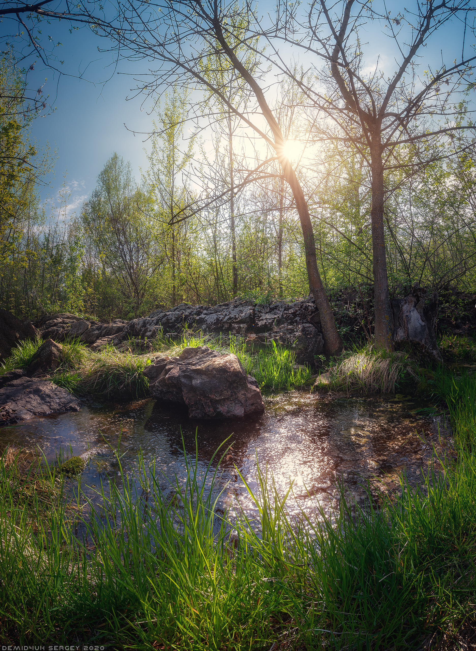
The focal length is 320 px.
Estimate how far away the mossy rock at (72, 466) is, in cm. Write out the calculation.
Endpoints: (64, 473), (83, 459)
True span ≈ 24.2 cm
Span in the image = √((83 − 64)² + (473 − 459)²) = 24 px
Distance = focal length × true span / span in the image = 320 × 24.2 / 24 = 322.7 cm
